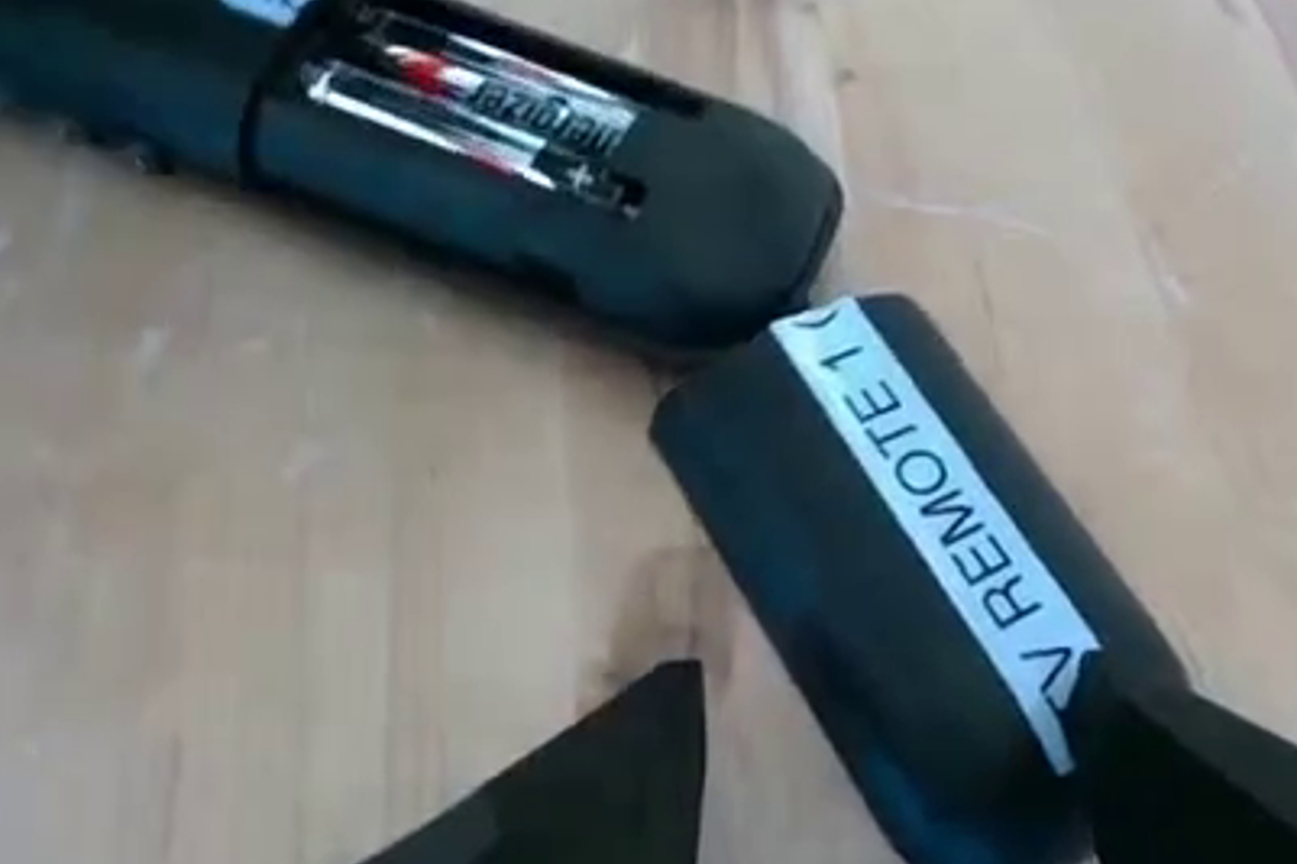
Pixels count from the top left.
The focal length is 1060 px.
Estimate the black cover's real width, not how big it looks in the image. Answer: About 1.4 inches across.
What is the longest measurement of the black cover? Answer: It's about 2.5 inches long.
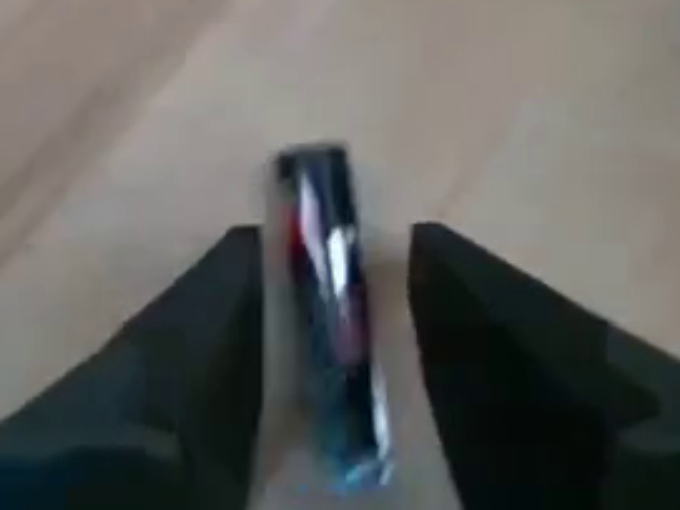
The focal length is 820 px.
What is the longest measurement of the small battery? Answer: It's about 1.6 inches long.
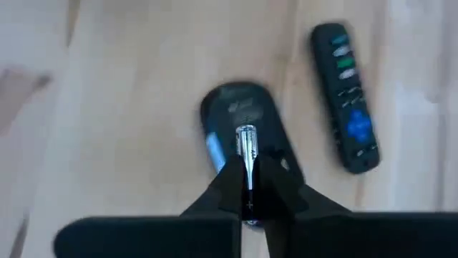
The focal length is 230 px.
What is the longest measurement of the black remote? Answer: It's about 5.5 inches long.
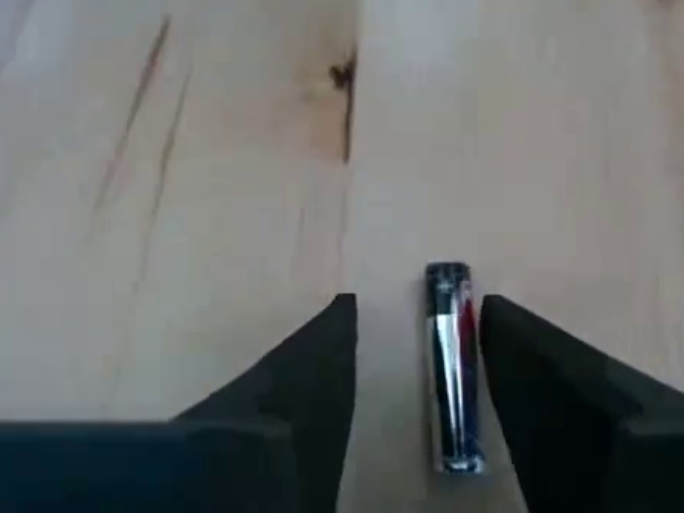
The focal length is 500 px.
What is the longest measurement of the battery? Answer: It's about 1.5 inches long.
